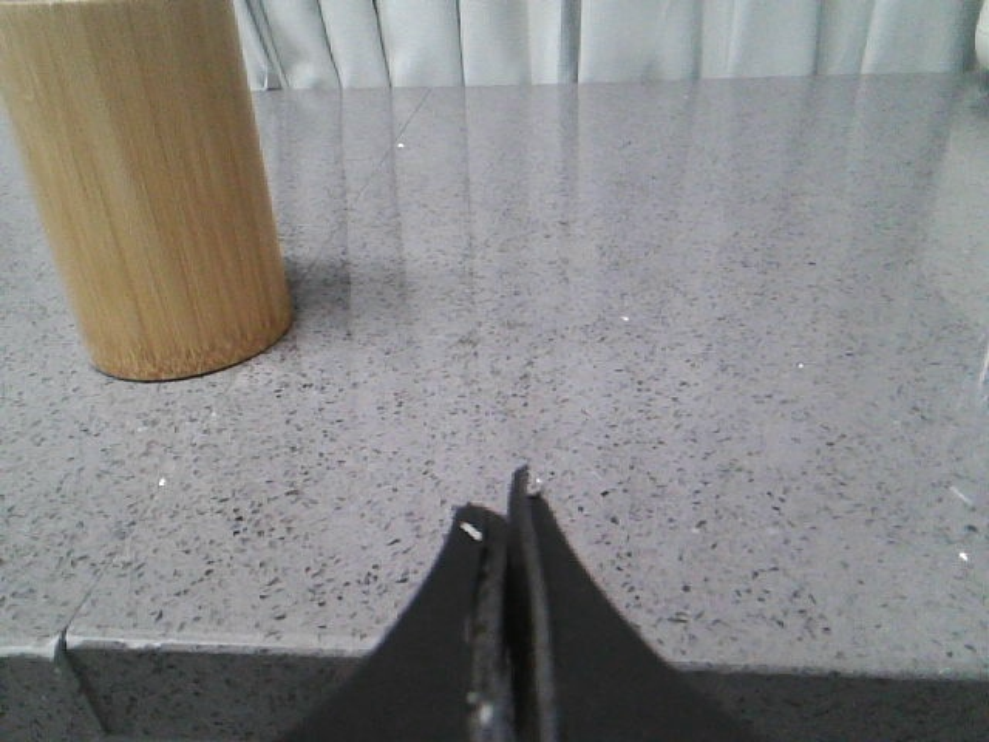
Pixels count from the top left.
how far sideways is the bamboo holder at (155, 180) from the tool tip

From here, 0.113 metres left.

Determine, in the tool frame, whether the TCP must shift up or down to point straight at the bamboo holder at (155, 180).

The gripper should go up.

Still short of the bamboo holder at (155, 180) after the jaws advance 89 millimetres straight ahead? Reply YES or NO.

YES.

